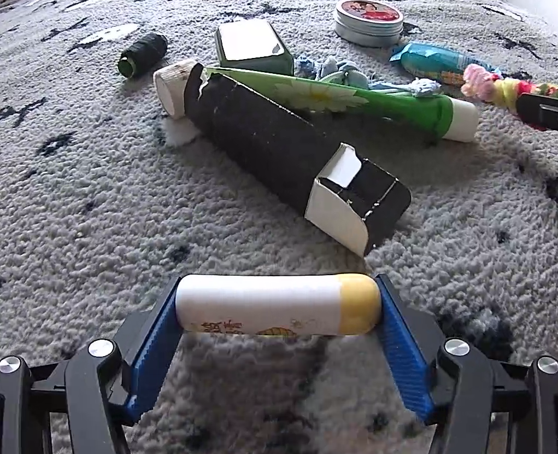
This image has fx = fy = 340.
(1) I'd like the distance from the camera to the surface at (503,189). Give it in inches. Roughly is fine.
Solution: 6 in.
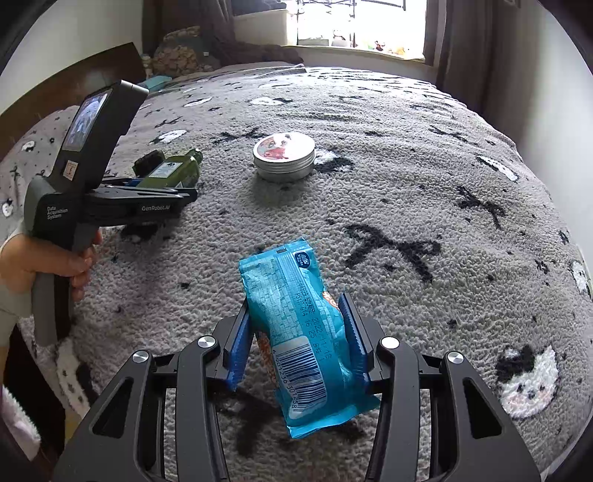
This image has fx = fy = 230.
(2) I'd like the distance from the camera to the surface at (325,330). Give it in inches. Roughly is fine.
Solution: 3 in.
